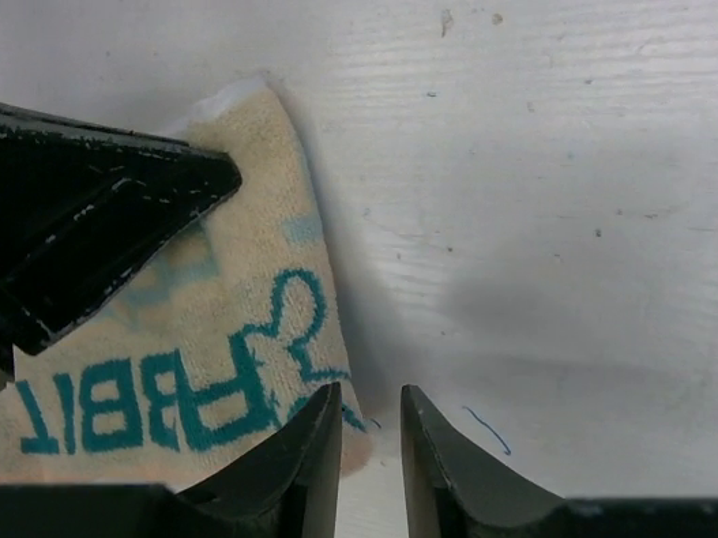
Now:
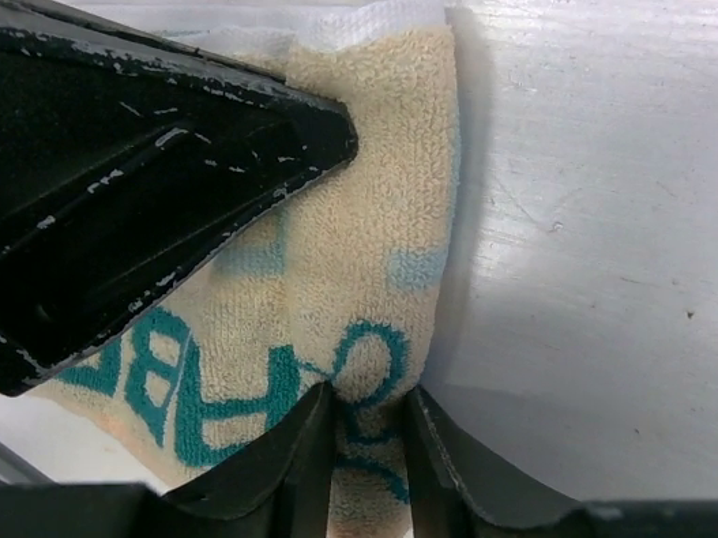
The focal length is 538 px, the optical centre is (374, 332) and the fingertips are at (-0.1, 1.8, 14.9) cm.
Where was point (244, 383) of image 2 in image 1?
[218, 366]
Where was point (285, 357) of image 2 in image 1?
[240, 341]
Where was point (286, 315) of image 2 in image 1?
[230, 304]
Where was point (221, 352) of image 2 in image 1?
[194, 345]
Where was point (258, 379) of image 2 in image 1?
[226, 360]
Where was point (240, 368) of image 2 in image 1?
[211, 355]
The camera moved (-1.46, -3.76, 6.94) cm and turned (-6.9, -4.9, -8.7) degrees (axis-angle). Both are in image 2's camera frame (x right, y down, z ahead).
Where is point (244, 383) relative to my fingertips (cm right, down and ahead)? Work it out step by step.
In image 1: (218, 366)
Lens distortion: small
Corrected for the turn = (218, 366) rotated by (6.9, 4.9, 8.7) degrees = (268, 281)
Shift in y = 281 - 383 = -102 px
Pixels from centre = 281 - 332 = -51 px
Depth = (focal length * move down - pixels from centre * move ahead) / shift = (538 * (-3.76) - (-51) * 6.94) / (-102) = (-2022.88 - (-353.94)) / (-102) = -1668.94 / (-102) = 16.4 cm
Right of the camera = (x - centre x) * depth / focal length = (244 - 374) * 16.4 / 538 = -4.0 cm
Down from the camera = (y - centre y) * depth / focal length = (383 - 332) * 16.4 / 538 = 1.6 cm
From the fingertips = (right, down, depth) - fingertips = (-4.0, 1.6, 16.4) - (-0.1, 1.8, 14.9) = (-3.9, -0.2, 1.5) cm
Is that point where the fingertips would close? maybe
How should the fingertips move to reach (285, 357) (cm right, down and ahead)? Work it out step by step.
In image 1: (240, 341)
Lens distortion: small
Corrected for the turn = (240, 341) rotated by (6.9, 4.9, 8.7) degrees = (292, 260)
Shift in y = 260 - 357 = -97 px
Pixels from centre = 260 - 332 = -72 px
Depth = (focal length * move down - pixels from centre * move ahead) / shift = (538 * (-3.76) - (-72) * 6.94) / (-97) = (-2022.88 - (-499.68)) / (-97) = -1523.2 / (-97) = 15.7 cm
Right of the camera = (x - centre x) * depth / focal length = (285 - 374) * 15.7 / 538 = -2.6 cm
Down from the camera = (y - centre y) * depth / focal length = (357 - 332) * 15.7 / 538 = 0.7 cm
From the fingertips = (right, down, depth) - fingertips = (-2.6, 0.7, 15.7) - (-0.1, 1.8, 14.9) = (-2.5, -1.1, 0.8) cm
Is that point where the fingertips would close? maybe
